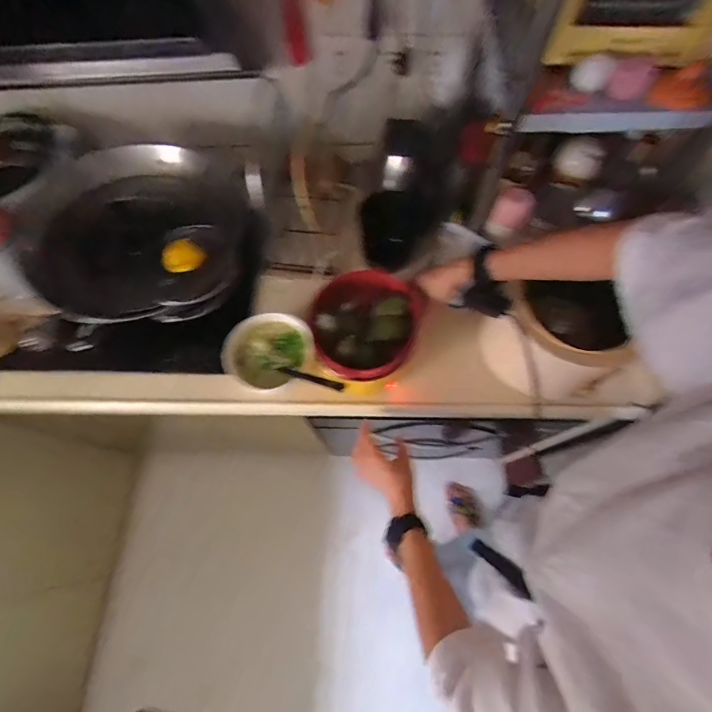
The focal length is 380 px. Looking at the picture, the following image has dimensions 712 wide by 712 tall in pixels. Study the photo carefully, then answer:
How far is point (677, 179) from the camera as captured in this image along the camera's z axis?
54.7cm

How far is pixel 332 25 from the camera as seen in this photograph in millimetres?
623

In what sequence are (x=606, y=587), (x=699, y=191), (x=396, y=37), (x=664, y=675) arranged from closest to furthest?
1. (x=664, y=675)
2. (x=606, y=587)
3. (x=699, y=191)
4. (x=396, y=37)

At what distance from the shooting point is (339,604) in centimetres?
119.8

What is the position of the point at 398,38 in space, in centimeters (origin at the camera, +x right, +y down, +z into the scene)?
(6.6, -49.5, 59.3)

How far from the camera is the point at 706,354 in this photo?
313mm

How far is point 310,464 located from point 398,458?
0.701 meters

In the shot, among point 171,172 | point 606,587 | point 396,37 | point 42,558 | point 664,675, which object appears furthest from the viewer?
point 42,558

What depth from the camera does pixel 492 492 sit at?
1.382 meters

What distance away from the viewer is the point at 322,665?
1166 millimetres

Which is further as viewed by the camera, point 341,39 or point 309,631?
point 309,631

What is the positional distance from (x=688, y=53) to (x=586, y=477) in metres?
0.540

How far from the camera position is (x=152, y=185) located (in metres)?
0.706

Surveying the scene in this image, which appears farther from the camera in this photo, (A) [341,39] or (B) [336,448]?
(B) [336,448]

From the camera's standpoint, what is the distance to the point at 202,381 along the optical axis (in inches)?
26.75

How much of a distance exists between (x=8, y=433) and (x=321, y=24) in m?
1.125

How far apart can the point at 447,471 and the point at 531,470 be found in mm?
293

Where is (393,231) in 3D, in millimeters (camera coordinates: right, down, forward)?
(77, -252, 770)

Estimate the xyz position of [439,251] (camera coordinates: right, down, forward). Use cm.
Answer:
(15.4, -19.4, 70.4)

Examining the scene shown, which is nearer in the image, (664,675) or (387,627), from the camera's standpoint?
(664,675)

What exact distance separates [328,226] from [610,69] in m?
0.484

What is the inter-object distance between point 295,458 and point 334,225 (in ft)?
2.543

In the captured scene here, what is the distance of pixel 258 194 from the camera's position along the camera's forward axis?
1.997 ft
